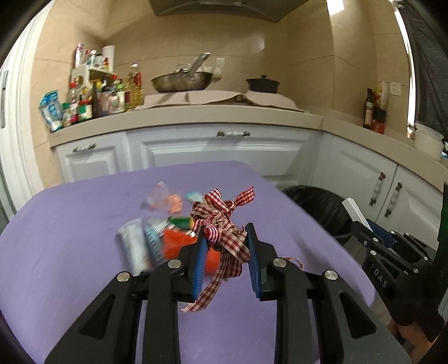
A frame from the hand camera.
Does the surface at (141, 72) sit beyond the 0.5m mark from the camera?
A. Yes
B. No
Answer: A.
So is the checked ribbon @ (221, 224) further from the camera than 0.3m, would you say?
A. Yes
B. No
Answer: B.
What distance separates the surface at (115, 180) from the checked ribbon @ (221, 224)?
A. 0.41m
B. 0.27m
Answer: A.
checking depth order, the surface at (286, 244) or the surface at (115, 180) nearer the camera?
A. the surface at (286, 244)
B. the surface at (115, 180)
Answer: A.
How far away from the viewer does the surface at (317, 154) sit?
A. 1.47m
B. 0.34m
C. 0.71m
D. 0.16m
Answer: C.
How far do you reckon the surface at (213, 98) is from the surface at (121, 301)?
A. 1.01m
B. 0.42m
C. 0.65m
D. 1.56m
Answer: C.
Can you see whether the surface at (323, 155) or the surface at (213, 98) is farther from the camera?
A. the surface at (323, 155)
B. the surface at (213, 98)
Answer: A.
